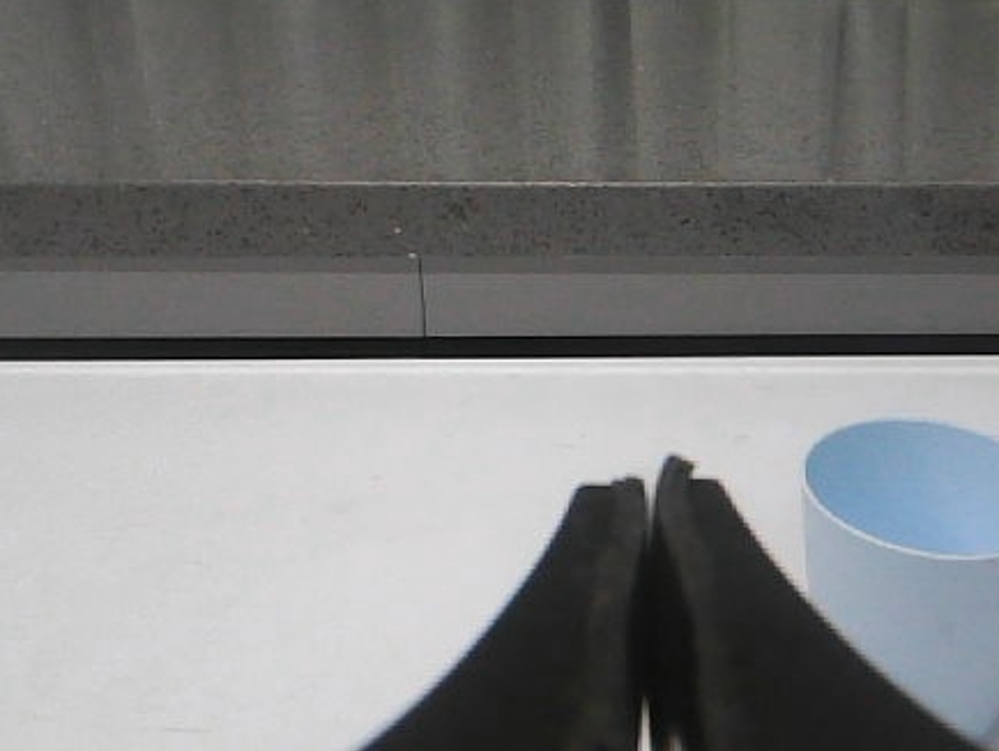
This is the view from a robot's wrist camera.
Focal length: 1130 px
1. What forward distance along the gripper's axis separates the fingertips from the cup?
A) 53.2 centimeters B) 16.6 centimeters C) 95.2 centimeters D) 29.7 centimeters
B) 16.6 centimeters
2. what sideways move puts the gripper in line with the cup?
A) 8.1 centimeters to the left B) 8.1 centimeters to the right
B) 8.1 centimeters to the right
